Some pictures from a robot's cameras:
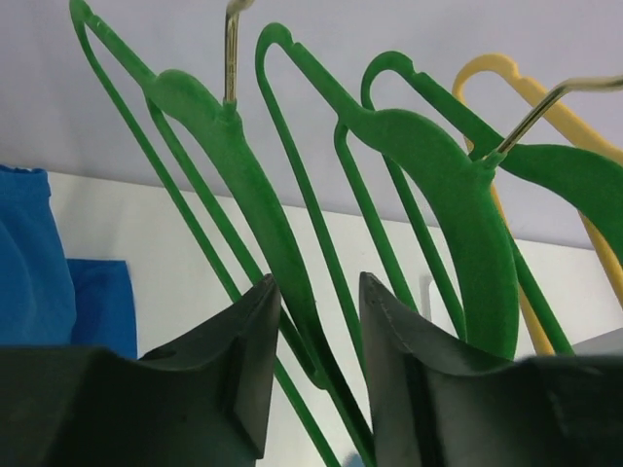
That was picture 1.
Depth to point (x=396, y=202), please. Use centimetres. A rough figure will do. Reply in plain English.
It's 66 centimetres away.
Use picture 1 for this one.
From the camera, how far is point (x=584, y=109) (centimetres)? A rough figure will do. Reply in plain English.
Looks like 47 centimetres.
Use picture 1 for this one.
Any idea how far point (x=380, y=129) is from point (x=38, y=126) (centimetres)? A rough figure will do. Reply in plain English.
It comes to 60 centimetres.
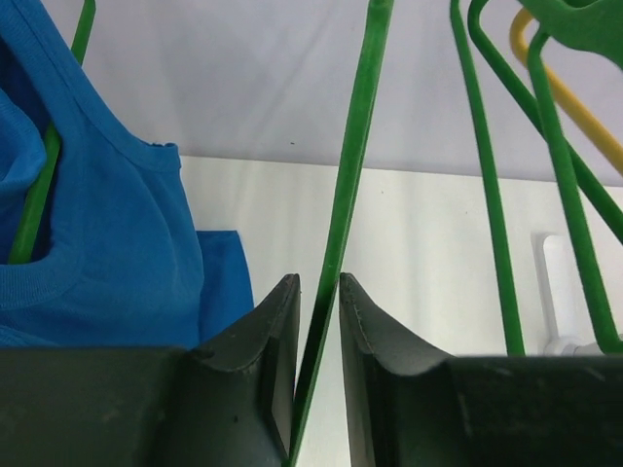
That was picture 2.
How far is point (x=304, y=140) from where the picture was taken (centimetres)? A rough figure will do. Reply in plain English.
About 63 centimetres from the camera.
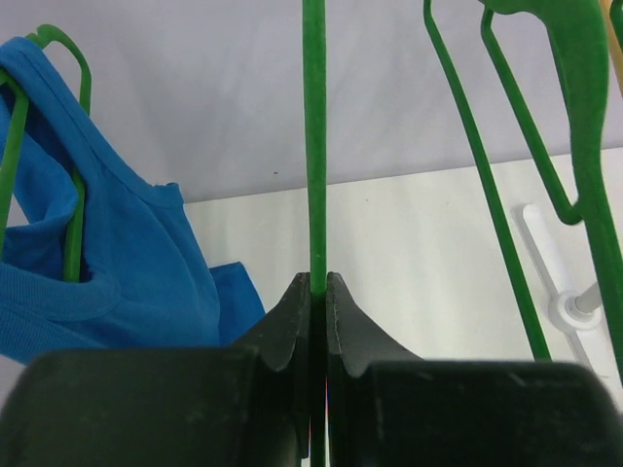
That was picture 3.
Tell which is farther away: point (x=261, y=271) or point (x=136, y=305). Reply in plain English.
Looks like point (x=261, y=271).
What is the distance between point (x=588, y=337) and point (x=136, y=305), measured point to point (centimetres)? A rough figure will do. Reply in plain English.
Roughly 56 centimetres in a straight line.
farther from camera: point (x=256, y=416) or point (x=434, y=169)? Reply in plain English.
Point (x=434, y=169) is further away.
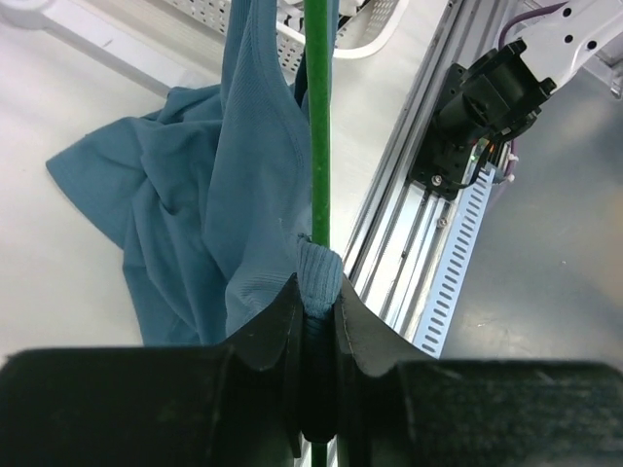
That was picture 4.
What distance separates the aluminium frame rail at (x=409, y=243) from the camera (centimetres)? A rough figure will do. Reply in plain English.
Roughly 46 centimetres.
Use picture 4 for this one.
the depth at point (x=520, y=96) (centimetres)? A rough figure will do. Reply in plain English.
I'd say 37 centimetres.
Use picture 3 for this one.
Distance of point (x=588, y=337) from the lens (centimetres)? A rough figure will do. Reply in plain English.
Roughly 51 centimetres.
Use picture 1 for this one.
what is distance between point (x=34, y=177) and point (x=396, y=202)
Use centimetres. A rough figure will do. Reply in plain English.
About 51 centimetres.
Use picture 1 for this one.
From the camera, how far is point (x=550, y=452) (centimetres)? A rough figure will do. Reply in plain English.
Maybe 3 centimetres.
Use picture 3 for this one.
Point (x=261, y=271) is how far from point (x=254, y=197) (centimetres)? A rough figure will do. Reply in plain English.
Straight line: 16 centimetres.
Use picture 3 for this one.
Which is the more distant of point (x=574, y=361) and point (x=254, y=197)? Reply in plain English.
Point (x=254, y=197) sits farther back.
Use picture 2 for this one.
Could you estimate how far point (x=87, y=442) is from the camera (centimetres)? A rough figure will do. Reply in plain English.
That's 3 centimetres.
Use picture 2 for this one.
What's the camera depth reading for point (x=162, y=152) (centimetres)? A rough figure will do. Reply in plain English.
Close to 37 centimetres.
